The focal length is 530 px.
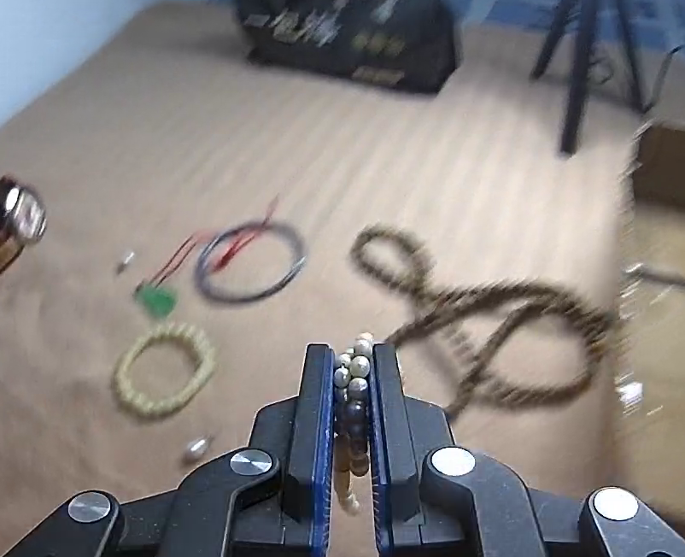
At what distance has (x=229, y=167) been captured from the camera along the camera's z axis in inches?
16.07

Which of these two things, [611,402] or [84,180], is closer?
[611,402]

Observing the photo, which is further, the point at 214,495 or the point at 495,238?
the point at 495,238

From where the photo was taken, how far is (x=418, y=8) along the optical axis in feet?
1.345

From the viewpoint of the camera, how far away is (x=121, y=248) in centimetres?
35.7

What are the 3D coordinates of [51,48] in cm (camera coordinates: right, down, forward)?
(-37.9, -28.7, 55.6)

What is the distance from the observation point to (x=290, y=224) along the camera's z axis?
14.02 inches

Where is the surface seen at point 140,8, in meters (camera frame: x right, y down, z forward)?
(-0.305, -0.395, 0.666)

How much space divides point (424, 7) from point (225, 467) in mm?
429

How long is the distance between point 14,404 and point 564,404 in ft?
1.039

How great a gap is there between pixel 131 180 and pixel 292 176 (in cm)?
14.0

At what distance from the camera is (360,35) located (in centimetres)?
45.4

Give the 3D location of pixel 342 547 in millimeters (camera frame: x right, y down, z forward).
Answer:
(-1, 121, 214)

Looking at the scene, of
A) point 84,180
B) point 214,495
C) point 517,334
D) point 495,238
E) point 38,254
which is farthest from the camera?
point 84,180

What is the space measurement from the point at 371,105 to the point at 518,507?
1.407ft

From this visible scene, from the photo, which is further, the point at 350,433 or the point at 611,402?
the point at 611,402

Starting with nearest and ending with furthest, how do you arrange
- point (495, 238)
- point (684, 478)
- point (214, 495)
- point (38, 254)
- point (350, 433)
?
point (214, 495), point (350, 433), point (684, 478), point (495, 238), point (38, 254)

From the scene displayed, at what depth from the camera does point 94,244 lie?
36.2cm

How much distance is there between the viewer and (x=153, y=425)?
0.865 ft

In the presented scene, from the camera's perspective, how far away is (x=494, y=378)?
26.2 centimetres

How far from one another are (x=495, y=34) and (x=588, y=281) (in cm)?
38.1

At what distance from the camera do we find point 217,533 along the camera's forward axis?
0.064 metres

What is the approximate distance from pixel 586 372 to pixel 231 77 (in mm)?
448
